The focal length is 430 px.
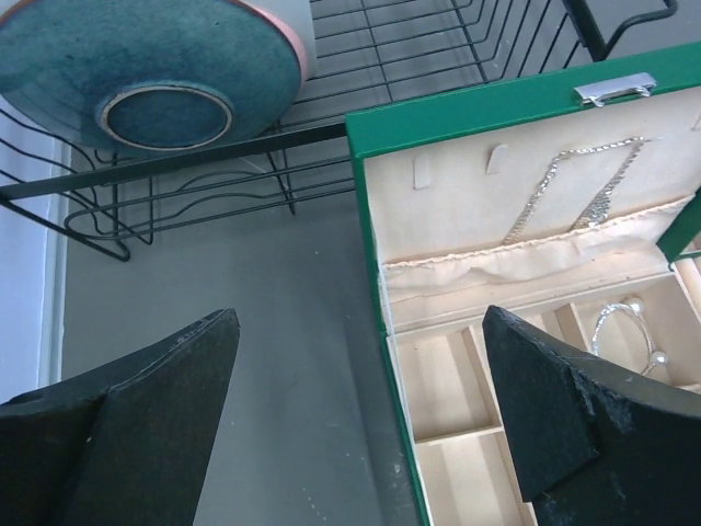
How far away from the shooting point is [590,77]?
0.614 feet

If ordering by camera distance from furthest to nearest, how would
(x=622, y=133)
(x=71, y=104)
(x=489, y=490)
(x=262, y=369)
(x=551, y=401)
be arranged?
(x=262, y=369) > (x=489, y=490) > (x=71, y=104) > (x=622, y=133) > (x=551, y=401)

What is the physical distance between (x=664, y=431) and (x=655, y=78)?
0.604ft

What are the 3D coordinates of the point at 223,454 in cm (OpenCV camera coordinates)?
(-10.8, 15.5, 34.6)

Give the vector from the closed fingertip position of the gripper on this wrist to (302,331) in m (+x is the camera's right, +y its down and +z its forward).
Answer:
(-0.048, 0.040, 0.227)

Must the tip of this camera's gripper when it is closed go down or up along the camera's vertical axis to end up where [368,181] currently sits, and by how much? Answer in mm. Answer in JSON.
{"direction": "up", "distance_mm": 59}

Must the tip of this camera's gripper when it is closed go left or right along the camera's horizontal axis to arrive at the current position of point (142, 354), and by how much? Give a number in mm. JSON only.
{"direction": "left", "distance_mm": 51}

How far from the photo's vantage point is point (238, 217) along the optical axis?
0.417 meters

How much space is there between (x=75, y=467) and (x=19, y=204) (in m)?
0.306

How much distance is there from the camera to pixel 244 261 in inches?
15.80

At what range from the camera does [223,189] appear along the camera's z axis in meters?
0.425

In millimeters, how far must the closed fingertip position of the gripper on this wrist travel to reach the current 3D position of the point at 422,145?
82

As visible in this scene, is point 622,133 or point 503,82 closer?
point 503,82

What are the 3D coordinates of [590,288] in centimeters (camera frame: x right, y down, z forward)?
(17.7, 1.9, 32.0)

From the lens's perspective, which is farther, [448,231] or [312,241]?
[312,241]

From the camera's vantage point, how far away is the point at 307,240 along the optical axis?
0.404m

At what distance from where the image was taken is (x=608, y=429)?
7.4 centimetres

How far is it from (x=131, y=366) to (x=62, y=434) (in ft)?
0.098

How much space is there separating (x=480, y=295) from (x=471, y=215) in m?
0.080

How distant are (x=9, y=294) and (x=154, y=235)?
0.140 m

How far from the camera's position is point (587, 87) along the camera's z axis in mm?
181

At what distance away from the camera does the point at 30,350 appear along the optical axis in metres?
0.396

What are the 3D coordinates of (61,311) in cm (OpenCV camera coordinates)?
(-27.6, 4.5, 39.7)

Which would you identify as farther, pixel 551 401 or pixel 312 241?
pixel 312 241

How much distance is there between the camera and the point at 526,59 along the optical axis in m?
0.419

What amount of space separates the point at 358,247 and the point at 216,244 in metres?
0.136

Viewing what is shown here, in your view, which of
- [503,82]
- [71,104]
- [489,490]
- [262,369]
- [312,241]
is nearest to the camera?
[503,82]
